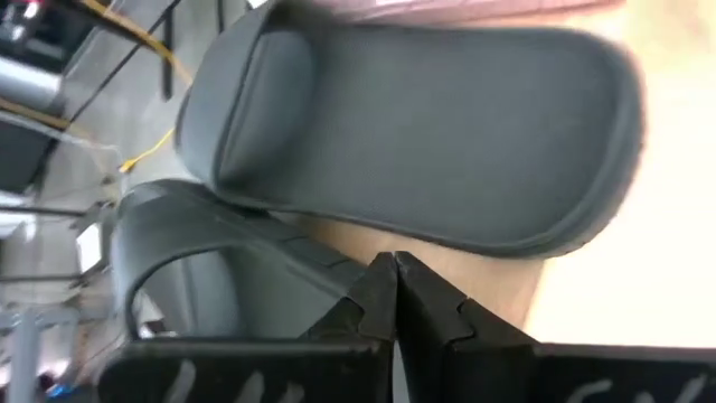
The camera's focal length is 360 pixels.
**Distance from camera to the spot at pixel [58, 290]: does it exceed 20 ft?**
no

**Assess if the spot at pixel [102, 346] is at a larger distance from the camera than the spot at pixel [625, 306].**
yes

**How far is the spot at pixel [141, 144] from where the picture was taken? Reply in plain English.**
The spot at pixel [141, 144] appears at a camera distance of 8.6 ft.

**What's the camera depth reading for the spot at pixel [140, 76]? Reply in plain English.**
From the lens, the spot at pixel [140, 76] is about 9.2 ft away.

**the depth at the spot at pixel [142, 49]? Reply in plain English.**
The spot at pixel [142, 49] appears at a camera distance of 9.4 ft.

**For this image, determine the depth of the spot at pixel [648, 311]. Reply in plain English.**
The z-distance from the camera to the spot at pixel [648, 311] is 0.7 ft.

